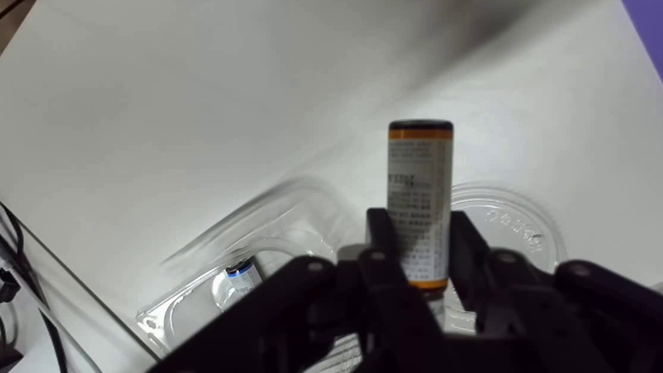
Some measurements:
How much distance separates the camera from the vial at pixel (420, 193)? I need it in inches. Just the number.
5.9
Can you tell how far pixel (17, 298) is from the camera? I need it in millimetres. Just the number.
516
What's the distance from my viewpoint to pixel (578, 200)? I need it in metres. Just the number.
0.303
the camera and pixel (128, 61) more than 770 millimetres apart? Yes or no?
No.
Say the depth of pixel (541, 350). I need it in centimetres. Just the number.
8.3
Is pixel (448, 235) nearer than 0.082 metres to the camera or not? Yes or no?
No.
